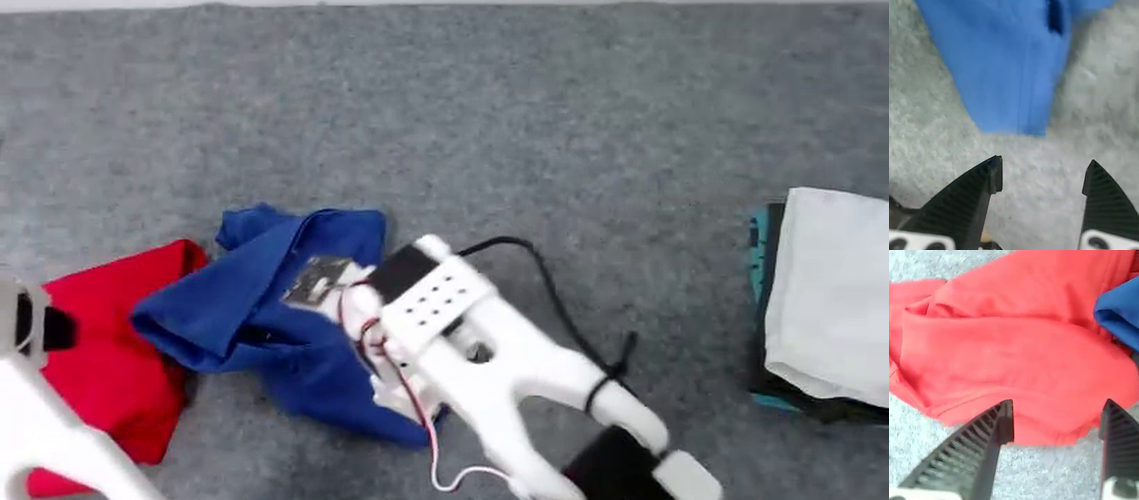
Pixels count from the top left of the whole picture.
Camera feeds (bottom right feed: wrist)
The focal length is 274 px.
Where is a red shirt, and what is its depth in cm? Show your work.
Location: (1012, 348)
Endpoints: (1000, 257), (1049, 444)
Size in pixels = sqrt((1049 - 1000)^2 + (444 - 257)^2) = 193 px
Actual size ≈ 17.1 cm
Depth = focal length * actual size / size in pixels = 274 * 17.1 / 193 = 24.3 cm
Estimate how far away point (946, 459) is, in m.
0.090
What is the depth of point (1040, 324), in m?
0.218
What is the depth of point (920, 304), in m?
0.253
